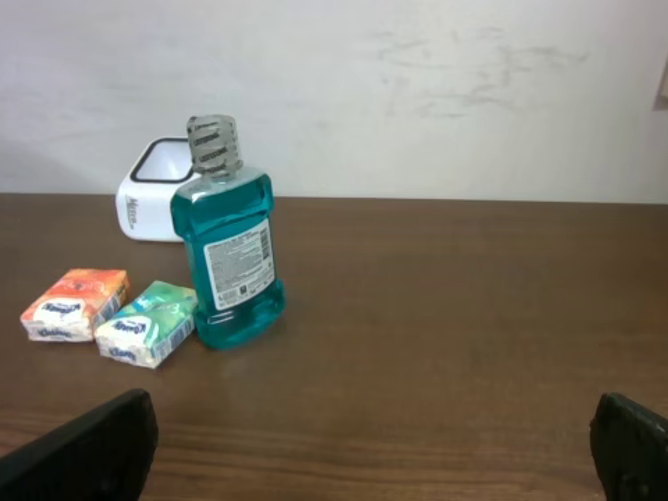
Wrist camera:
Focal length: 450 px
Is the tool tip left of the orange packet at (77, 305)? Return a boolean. False
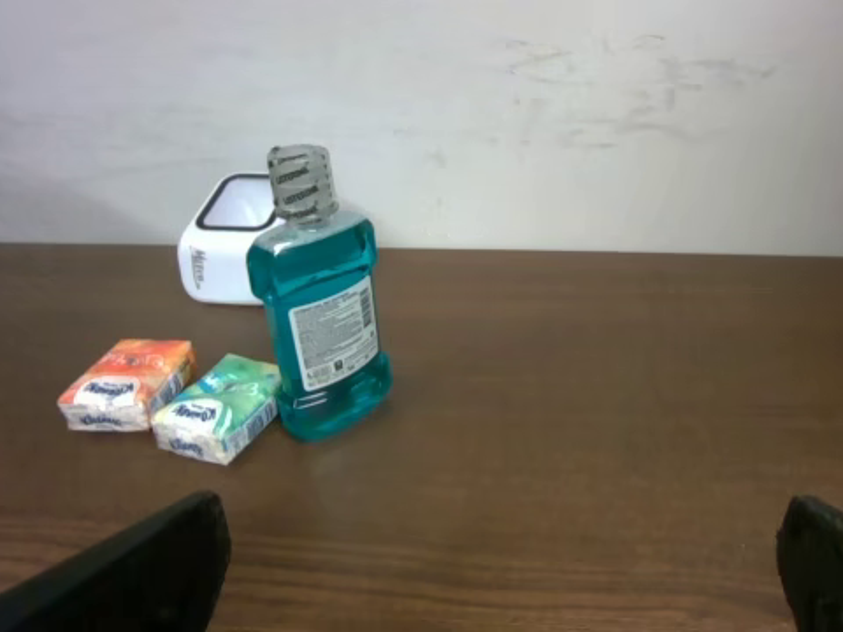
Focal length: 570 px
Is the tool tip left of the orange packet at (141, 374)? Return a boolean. False
